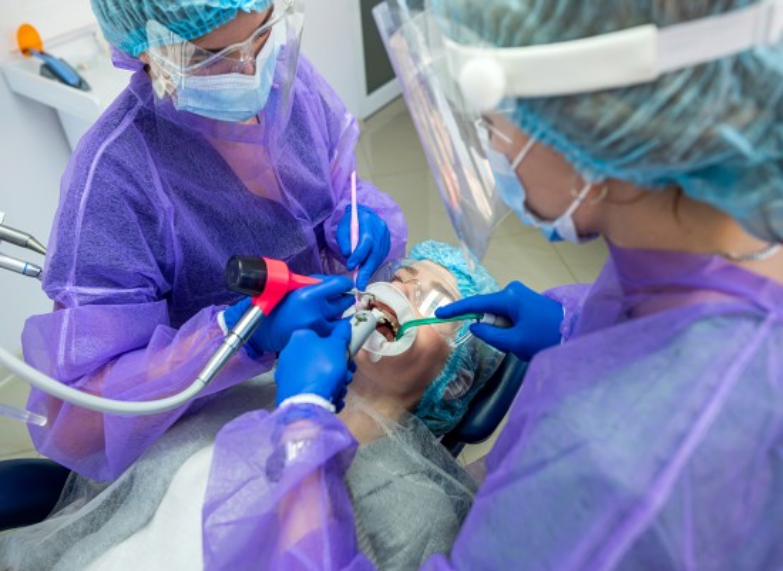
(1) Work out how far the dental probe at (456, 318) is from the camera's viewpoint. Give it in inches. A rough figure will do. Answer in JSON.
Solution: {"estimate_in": 49}
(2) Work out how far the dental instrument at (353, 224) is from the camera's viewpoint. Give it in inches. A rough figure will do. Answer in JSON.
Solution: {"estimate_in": 53}
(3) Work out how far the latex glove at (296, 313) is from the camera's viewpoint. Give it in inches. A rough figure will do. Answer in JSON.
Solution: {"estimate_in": 45}
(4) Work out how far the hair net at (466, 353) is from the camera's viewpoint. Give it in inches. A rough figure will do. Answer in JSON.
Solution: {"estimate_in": 53}
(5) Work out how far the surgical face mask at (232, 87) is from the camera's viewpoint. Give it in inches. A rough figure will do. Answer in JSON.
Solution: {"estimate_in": 45}
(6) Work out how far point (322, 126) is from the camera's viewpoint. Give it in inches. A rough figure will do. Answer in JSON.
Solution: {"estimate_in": 55}
